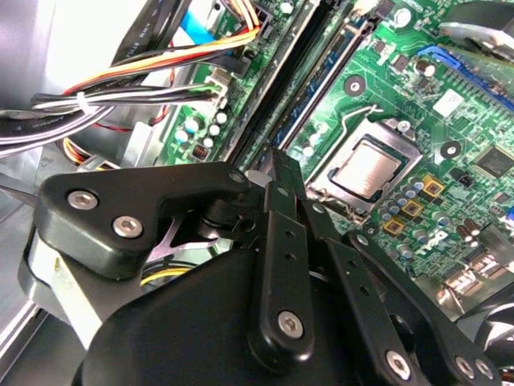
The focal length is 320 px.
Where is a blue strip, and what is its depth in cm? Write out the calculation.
Pixel: (193, 28)
Edge pixels: (184, 18), (206, 42)
Apparent span = sqrt((206 - 184)^2 + (42 - 18)^2) = 33 px
True span: about 1.3 cm
Distance from the camera = focal length * true span / apparent span = 320 * 1.3 / 33 = 12.6 cm
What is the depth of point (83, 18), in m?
0.18
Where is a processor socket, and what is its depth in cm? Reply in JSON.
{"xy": [363, 166], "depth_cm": 19.7}
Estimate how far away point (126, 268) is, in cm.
7.2
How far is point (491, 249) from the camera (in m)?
0.22
